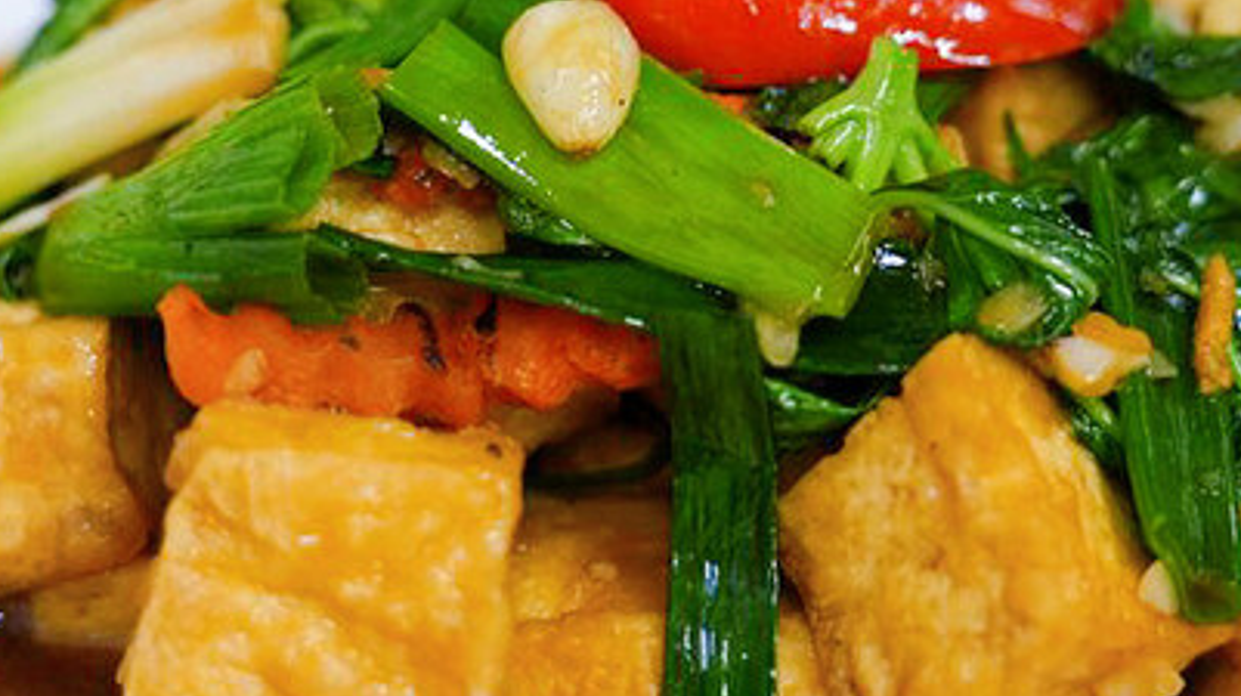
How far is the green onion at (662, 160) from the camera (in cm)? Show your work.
Opposite edges: (426, 34), (859, 292)
True span ~ 5.1 cm
Apparent span = sqrt((859 - 426)**2 + (292 - 34)**2) = 504 px
Focal length ~ 4160 px
Distance from the camera = focal length * true span / apparent span = 4160 * 5.1 / 504 = 42.1 cm
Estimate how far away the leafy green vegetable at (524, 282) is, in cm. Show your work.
Opposite edges: (318, 232), (738, 317)
True span ~ 4.2 cm
Apparent span = sqrt((738 - 318)**2 + (317 - 232)**2) = 429 px
Distance from the camera = focal length * true span / apparent span = 4160 * 4.2 / 429 = 40.7 cm
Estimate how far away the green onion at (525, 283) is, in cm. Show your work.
Opposite edges: (327, 233), (728, 312)
True span ~ 4.0 cm
Apparent span = sqrt((728 - 327)**2 + (312 - 233)**2) = 409 px
Distance from the camera = focal length * true span / apparent span = 4160 * 4.0 / 409 = 40.7 cm
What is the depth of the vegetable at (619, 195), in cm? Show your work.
Opposite edges: (423, 37), (859, 289)
True span ~ 5.1 cm
Apparent span = sqrt((859 - 423)**2 + (289 - 37)**2) = 504 px
Distance from the camera = focal length * true span / apparent span = 4160 * 5.1 / 504 = 42.1 cm
